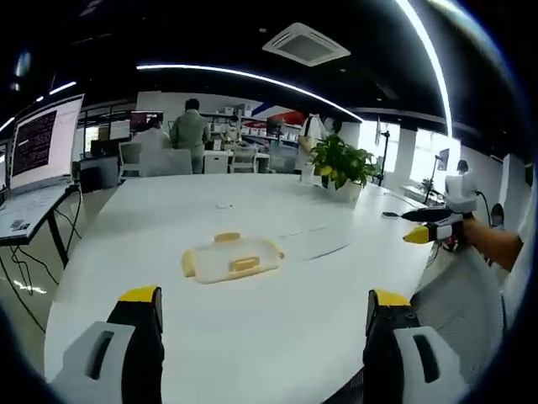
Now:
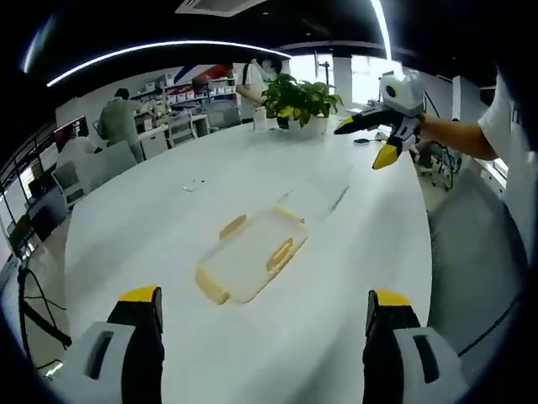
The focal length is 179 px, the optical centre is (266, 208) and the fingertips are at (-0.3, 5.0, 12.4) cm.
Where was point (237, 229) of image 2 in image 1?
[230, 241]
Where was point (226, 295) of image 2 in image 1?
[192, 272]
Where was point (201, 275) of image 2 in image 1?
[186, 255]
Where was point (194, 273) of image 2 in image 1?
[183, 253]
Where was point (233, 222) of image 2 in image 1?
[227, 234]
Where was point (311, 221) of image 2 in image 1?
[290, 259]
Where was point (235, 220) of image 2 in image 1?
[229, 234]
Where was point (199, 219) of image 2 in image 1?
[212, 226]
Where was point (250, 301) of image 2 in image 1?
[207, 284]
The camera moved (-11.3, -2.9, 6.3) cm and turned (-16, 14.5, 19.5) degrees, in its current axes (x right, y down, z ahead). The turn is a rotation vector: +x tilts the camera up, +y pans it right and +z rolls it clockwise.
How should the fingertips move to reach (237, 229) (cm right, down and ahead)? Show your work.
Match in image 1: (230, 241)
Lens distortion: small
Without the rotation = (230, 241) rotated by (16, -14.5, -19.5) degrees = (187, 211)
Parallax in x = 187 - 237 = -50 px
Pixels from centre = 187 - 266 = -79 px
Depth = (focal length · move right - pixels from centre · move ahead) / parallax = (179 · (-11.3) - (-79) · 6.3) / (-50) = (-2022.7 - (-497.7)) / (-50) = -1525 / (-50) = 30.5 cm
Right of the camera ≈ -5.1 cm
Down from the camera ≈ 3.6 cm
Offset = (right, down, depth) - fingertips = (-5.1, 3.6, 30.5) - (-0.3, 5.0, 12.4) = (-4.8, -1.4, 18.1) cm
Between the fingers? no
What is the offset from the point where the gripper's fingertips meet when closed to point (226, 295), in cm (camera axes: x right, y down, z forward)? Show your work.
Match in image 1: (192, 272)
Lens distortion: noticeable, but triangulation still works here
Without the rotation = (192, 272) rotated by (16, -14.5, -19.5) degrees = (161, 254)
Parallax in x = 161 - 226 = -65 px
Pixels from centre = 161 - 266 = -105 px
Depth = (focal length · move right - pixels from centre · move ahead) / parallax = (179 · (-11.3) - (-105) · 6.3) / (-65) = (-2022.7 - (-661.5)) / (-65) = -1361.2 / (-65) = 20.9 cm
Right of the camera ≈ -5.2 cm
Down from the camera ≈ 11.2 cm
Offset = (right, down, depth) - fingertips = (-5.2, 11.2, 20.9) - (-0.3, 5.0, 12.4) = (-4.9, 6.2, 8.5) cm
Between the fingers? no
